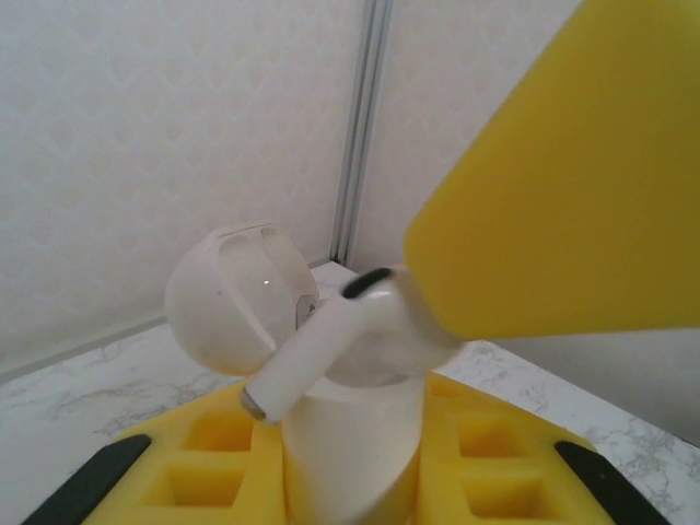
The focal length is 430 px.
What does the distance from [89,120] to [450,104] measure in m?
0.534

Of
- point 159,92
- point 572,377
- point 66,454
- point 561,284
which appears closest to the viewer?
point 561,284

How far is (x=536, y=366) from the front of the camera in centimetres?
65.6

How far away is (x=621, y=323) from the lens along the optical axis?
3.8 cm

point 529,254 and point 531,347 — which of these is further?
point 531,347

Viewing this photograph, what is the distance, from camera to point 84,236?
0.512 m

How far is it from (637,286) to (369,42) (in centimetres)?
81.1

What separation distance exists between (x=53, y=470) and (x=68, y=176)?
0.990ft

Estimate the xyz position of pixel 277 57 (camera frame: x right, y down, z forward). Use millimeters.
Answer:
(-104, -300, 624)

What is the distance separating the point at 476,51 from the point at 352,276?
1.448ft

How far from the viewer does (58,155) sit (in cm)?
45.5

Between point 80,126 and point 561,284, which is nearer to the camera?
point 561,284

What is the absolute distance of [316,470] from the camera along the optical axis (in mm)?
61

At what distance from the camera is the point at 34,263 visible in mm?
481

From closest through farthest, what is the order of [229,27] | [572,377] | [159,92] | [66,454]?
[66,454] < [159,92] < [229,27] < [572,377]

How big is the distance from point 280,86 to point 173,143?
19.4 centimetres

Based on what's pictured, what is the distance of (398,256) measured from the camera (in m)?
0.861

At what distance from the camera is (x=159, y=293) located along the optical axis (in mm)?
634

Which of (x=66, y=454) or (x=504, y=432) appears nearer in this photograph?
(x=504, y=432)

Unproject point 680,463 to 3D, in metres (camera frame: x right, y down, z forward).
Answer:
(0.408, 0.246, 0.517)

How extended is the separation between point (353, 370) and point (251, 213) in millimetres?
677

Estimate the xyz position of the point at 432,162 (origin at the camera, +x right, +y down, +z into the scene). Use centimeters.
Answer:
(15.2, -17.8, 76.5)

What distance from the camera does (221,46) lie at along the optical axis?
548mm
